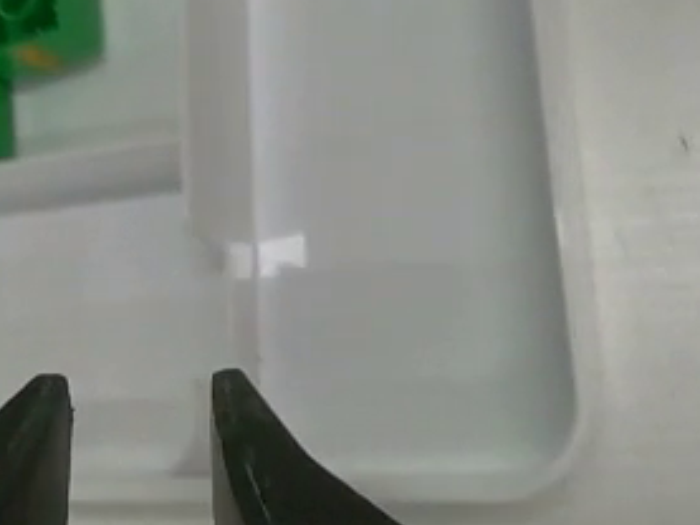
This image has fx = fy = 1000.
How far away from the viewer does the spot at pixel (198, 301) sit? I need it in cm. No need to be exact.
Answer:
About 26 centimeters.
Which sits in front relative to the camera, the spot at pixel (678, 319) or the spot at pixel (127, 119)?
Answer:
The spot at pixel (678, 319).
the depth at the spot at pixel (660, 475)? I need it in cm. No need to be exact.
Answer:
About 22 centimeters.
